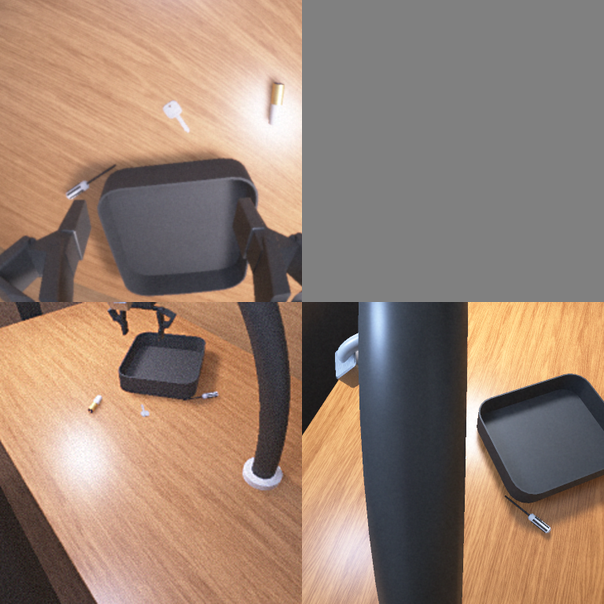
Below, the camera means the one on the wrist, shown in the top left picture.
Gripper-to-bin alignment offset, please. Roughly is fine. Shift it 4 centimetres right and 24 centimetres down.
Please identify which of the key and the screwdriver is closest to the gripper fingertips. The key — that one's closer.
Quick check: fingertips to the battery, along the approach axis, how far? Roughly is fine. 24 centimetres in the pointing direction.
